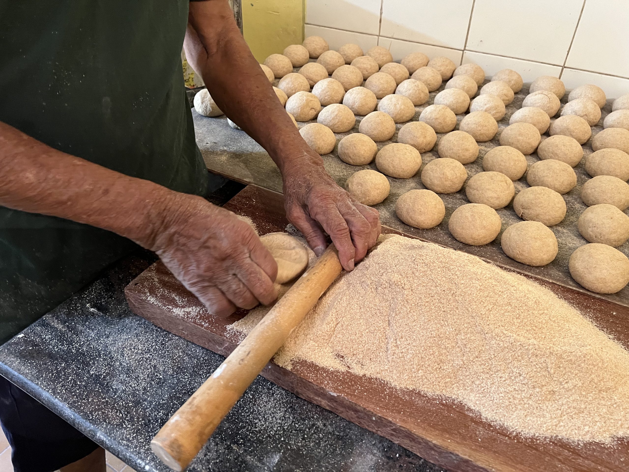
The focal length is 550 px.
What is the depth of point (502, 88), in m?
1.035
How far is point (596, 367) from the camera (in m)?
0.485
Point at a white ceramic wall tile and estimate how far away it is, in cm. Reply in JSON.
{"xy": [511, 63], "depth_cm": 112.3}
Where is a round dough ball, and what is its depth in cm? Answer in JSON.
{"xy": [529, 243], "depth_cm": 66.9}
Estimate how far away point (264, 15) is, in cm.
128.0
